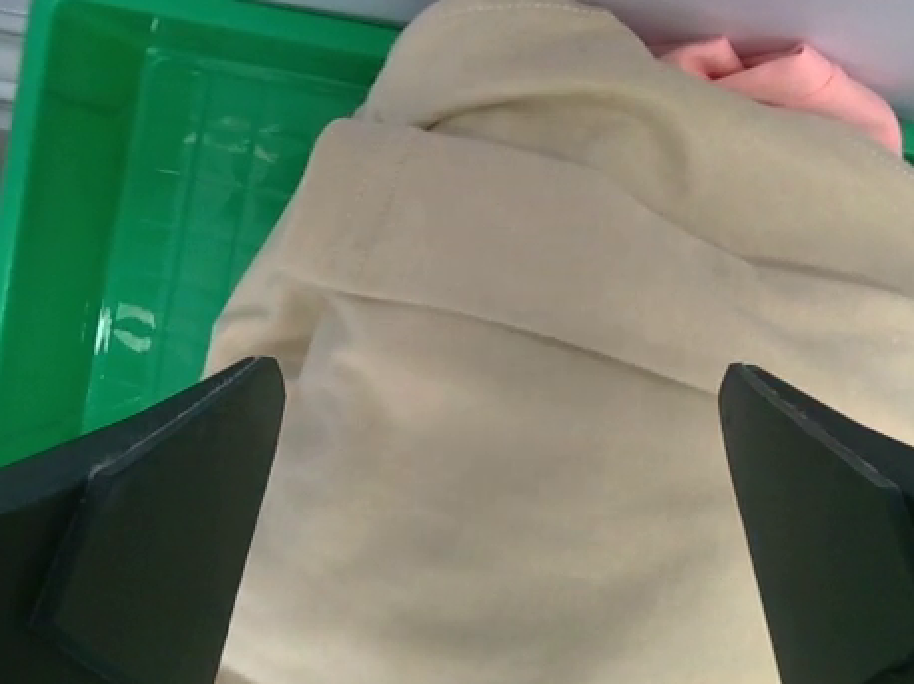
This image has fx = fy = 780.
With a tolerance of 0.4 in, is the gripper pointed at the tan cloth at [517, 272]? Return a boolean. false
Give the depth of the tan cloth relative to the camera. Reply in plain English. Somewhere near 7.7 in.
